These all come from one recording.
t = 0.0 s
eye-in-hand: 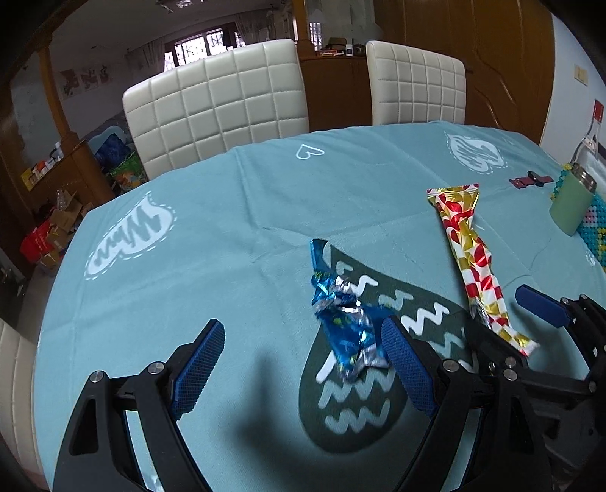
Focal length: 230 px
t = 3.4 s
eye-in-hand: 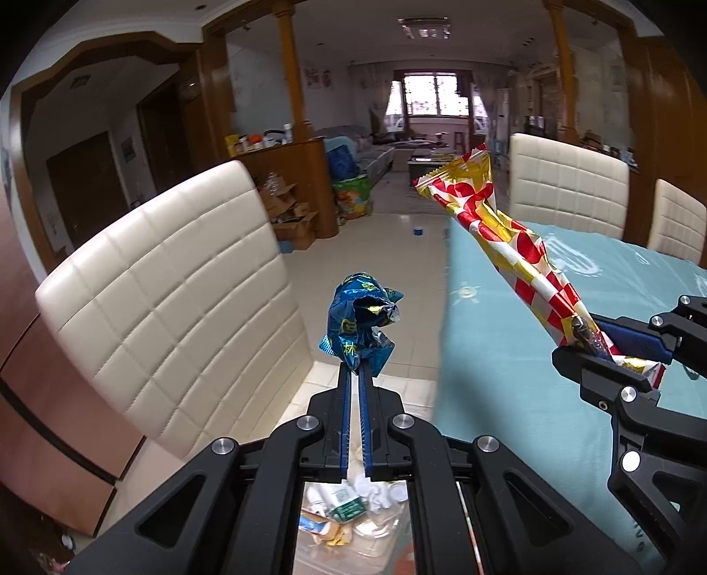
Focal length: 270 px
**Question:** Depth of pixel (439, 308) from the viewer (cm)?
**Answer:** 143.5

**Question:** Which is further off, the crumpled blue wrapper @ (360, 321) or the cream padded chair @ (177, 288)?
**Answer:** cream padded chair

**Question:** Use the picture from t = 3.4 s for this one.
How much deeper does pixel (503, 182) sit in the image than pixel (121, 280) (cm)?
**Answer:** 310.4

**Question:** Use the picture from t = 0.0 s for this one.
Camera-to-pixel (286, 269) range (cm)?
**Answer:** 19.1

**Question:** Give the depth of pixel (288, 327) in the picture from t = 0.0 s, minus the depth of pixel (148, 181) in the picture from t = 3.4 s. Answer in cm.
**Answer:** -222.5

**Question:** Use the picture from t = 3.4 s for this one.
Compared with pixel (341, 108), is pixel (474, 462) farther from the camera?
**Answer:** No.

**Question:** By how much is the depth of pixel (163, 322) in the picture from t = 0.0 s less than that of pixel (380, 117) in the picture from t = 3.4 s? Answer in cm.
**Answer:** 457.6

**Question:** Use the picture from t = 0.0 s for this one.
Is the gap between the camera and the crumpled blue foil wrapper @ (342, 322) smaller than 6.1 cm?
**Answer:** No.

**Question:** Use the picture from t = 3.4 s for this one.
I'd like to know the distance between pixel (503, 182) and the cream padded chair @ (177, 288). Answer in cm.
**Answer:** 429.3

